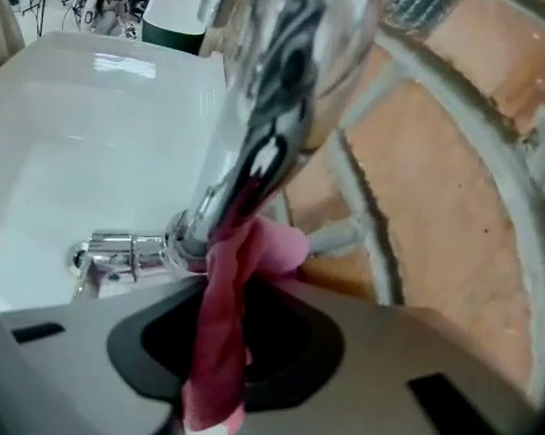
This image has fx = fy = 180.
Prompt: What's the z-distance of the spot at [91, 63] from the camera?
Response: 7.0 inches.

Prompt: Please tell me the depth of the spot at [357, 231] as seen from the camera.
Response: 3.6 inches.

Prompt: For this image, determine the depth of the spot at [373, 228].
Response: 3.3 inches.

Prompt: Distance of the spot at [185, 37] from the lens?
Response: 35.2 inches.

Prompt: Camera distance of the spot at [352, 258]?
Response: 3.7 inches.

